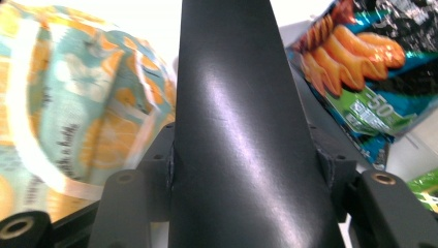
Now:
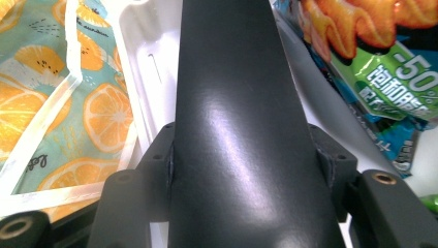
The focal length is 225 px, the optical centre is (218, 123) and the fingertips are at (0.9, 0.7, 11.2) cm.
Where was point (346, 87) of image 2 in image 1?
[337, 113]
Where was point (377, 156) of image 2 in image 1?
[362, 160]
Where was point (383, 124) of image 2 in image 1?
[363, 138]
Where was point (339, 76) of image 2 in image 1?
[332, 106]
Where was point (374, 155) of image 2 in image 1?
[360, 160]
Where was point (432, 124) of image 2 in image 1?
[397, 138]
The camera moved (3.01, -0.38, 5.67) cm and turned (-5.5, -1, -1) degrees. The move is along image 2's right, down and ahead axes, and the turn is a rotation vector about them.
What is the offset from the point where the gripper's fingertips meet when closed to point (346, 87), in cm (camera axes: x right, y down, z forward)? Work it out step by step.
Match in image 1: (337, 113)
Lens distortion: small
Corrected for the turn = (337, 113) rotated by (5.5, 1, 1) degrees = (343, 93)
Disparity in y = 93 - 87 = 6 px, too small to triangulate
Estimated depth ≈ 13.0 cm
Right of the camera = (x - centre x) · depth / focal length = (346 - 218) · 13.0 / 225 = 7.4 cm
Down from the camera = (y - centre y) · depth / focal length = (87 - 123) · 13.0 / 225 = -2.1 cm
From the fingertips = (right, down, depth) - fingertips = (7.4, -2.1, 13.0) - (0.9, 0.7, 11.2) = (6.5, -2.8, 1.8) cm
Between the fingers? no
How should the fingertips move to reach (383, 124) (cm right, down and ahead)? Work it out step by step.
Match in image 1: (363, 138)
Lens distortion: small
Corrected for the turn = (363, 138) rotated by (5.5, 1, 1) degrees = (368, 119)
Disparity in x = 368 - 383 = -15 px
Pixels from centre = 368 - 218 = 150 px
Depth = (focal length · move right - pixels from centre · move ahead) / disparity = (225 · 3.01 - 150 · 5.67) / (-15) = (677.25 - 850.5) / (-15) = -173.25 / (-15) = 11.6 cm
Right of the camera = (x - centre x) · depth / focal length = (383 - 218) · 11.6 / 225 = 8.5 cm
Down from the camera = (y - centre y) · depth / focal length = (124 - 123) · 11.6 / 225 = 0.1 cm
From the fingertips = (right, down, depth) - fingertips = (8.5, 0.1, 11.6) - (0.9, 0.7, 11.2) = (7.6, -0.6, 0.4) cm
Between the fingers? no
